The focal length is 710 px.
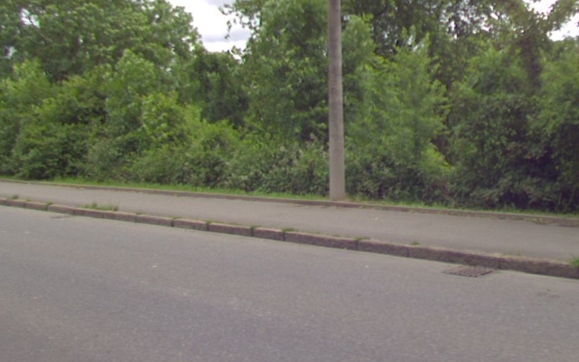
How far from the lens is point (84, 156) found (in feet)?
84.5

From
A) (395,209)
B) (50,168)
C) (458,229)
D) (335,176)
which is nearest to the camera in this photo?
(458,229)

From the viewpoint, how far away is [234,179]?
17892 mm

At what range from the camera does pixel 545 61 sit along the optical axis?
11.5 metres

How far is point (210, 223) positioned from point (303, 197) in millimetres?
3720

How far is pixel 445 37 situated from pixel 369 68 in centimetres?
997

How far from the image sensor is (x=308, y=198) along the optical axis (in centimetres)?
1462

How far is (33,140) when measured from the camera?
85.6ft

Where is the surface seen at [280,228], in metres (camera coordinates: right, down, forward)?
(-0.11, 0.70, 11.13)

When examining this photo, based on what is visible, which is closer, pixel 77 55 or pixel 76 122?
pixel 76 122

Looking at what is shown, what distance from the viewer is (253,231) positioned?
11059mm

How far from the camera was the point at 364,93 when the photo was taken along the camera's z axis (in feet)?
51.8

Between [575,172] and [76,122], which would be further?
[76,122]

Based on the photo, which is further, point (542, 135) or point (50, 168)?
point (50, 168)

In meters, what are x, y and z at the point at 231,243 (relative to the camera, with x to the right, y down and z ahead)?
(-0.81, 0.87, 10.74)

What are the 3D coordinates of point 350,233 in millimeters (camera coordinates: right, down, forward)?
(893, 727, 10128)

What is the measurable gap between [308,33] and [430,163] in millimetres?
6122

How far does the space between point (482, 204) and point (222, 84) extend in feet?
73.6

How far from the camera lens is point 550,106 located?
34.8 feet

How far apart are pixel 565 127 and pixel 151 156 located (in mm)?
12014

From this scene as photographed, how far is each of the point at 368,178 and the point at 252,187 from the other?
3273 millimetres

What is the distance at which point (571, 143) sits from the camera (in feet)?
34.1

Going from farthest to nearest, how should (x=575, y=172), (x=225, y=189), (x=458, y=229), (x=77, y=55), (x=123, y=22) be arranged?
(x=77, y=55)
(x=123, y=22)
(x=225, y=189)
(x=575, y=172)
(x=458, y=229)
